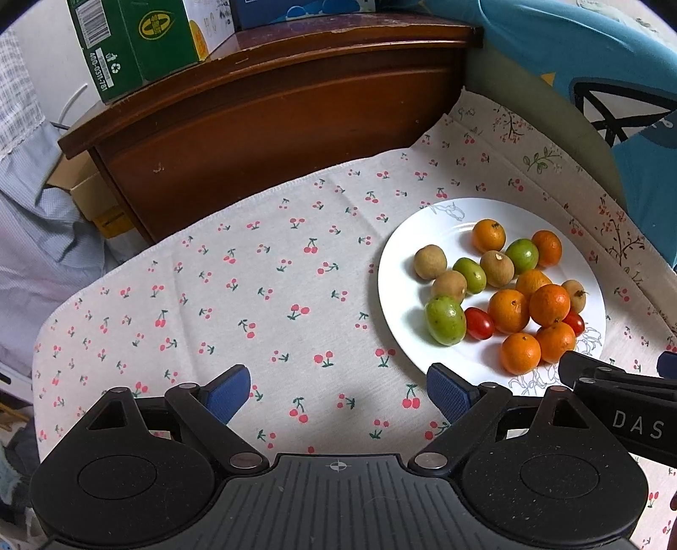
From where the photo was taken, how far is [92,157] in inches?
10.08

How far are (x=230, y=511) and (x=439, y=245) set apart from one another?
0.26 m

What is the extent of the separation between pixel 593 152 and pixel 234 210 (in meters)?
0.37

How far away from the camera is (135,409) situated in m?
0.07

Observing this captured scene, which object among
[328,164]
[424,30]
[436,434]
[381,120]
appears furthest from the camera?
[328,164]

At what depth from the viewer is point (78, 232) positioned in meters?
0.42

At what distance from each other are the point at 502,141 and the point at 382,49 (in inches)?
6.31

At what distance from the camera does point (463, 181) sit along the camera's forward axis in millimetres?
326

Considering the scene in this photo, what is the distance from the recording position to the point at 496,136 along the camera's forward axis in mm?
285

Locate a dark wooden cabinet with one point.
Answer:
(262,123)

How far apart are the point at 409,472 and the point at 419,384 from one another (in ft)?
0.52

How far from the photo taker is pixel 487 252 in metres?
0.23

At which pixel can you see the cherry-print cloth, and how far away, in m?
(262,288), 0.268 m

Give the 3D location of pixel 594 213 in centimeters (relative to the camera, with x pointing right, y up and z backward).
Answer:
(23.3, 7.2, -21.3)

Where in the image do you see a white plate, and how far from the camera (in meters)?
(402,270), 0.252 meters

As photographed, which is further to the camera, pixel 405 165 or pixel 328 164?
pixel 328 164

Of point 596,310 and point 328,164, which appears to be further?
point 328,164

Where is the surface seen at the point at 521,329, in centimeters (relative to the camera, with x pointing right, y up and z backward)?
(13.1, -2.7, -20.1)

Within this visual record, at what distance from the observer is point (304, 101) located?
0.30 metres

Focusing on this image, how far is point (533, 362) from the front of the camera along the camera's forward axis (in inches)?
7.16
